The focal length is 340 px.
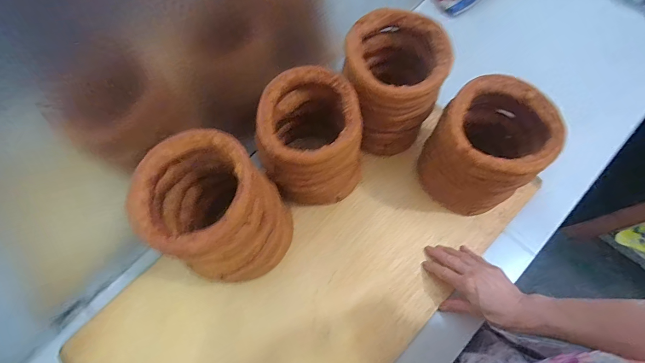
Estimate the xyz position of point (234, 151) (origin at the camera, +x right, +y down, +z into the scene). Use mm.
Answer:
(-106, -37, 410)

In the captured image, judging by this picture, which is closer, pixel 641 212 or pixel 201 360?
pixel 201 360

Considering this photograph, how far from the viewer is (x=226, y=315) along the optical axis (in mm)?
559

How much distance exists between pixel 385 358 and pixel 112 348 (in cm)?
43.4

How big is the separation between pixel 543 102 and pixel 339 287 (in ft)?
1.34

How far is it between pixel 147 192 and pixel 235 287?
23.9 cm

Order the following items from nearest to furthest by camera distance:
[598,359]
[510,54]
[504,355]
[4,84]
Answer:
[598,359]
[504,355]
[4,84]
[510,54]

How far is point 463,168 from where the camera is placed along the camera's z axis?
0.47m

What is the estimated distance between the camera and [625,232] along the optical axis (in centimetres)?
115.7

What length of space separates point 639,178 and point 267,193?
1226 millimetres

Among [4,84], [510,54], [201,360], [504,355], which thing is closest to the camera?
[504,355]

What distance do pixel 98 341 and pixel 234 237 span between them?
1.092ft

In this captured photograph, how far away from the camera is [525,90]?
0.48 metres

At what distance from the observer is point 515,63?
3.474 ft

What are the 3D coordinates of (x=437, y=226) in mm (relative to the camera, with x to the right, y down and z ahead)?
(204, 79, 596)

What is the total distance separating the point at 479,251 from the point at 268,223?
14.13 inches

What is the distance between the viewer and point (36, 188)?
0.65 meters

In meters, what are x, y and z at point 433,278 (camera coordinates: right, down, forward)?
(0.186, 0.163, 0.565)

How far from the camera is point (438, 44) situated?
517mm

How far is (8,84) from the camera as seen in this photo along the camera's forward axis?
615 millimetres

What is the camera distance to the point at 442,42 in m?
0.51

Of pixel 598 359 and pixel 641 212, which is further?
pixel 641 212

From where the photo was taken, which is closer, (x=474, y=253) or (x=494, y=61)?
(x=474, y=253)
